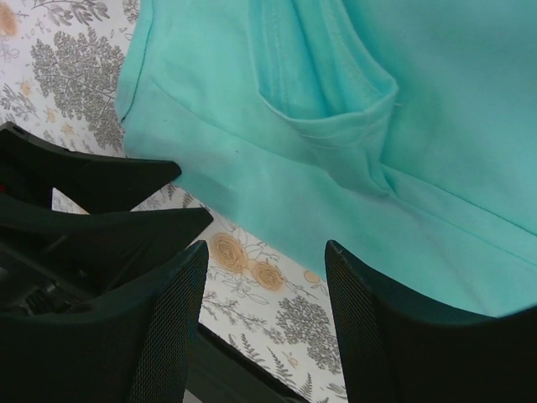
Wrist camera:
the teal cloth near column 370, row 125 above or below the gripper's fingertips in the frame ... Above
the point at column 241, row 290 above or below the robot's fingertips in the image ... Below
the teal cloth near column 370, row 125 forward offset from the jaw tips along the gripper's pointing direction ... 1.6 inches
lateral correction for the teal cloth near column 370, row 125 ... Right
